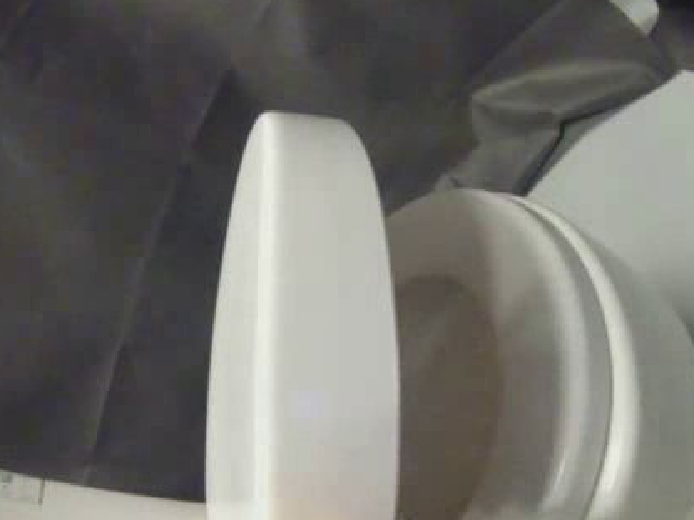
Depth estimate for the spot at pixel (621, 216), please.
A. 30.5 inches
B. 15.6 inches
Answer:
A. 30.5 inches
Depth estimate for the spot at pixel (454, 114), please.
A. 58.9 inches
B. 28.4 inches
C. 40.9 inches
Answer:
C. 40.9 inches
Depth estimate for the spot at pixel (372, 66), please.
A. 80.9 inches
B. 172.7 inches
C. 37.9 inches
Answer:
C. 37.9 inches
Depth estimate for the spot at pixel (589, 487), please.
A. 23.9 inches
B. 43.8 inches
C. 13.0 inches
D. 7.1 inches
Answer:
D. 7.1 inches
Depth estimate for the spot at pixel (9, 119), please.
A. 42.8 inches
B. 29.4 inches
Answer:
B. 29.4 inches
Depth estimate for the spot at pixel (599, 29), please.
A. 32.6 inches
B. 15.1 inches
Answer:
A. 32.6 inches
